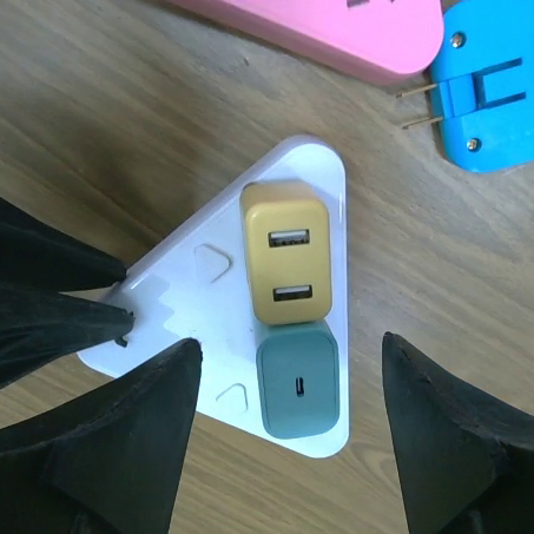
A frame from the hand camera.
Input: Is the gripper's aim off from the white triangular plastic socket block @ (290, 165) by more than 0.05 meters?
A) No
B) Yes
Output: A)
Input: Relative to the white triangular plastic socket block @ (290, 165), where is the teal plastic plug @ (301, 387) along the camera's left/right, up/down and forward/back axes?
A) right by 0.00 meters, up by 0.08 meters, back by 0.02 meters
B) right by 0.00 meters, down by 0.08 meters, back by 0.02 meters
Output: B)
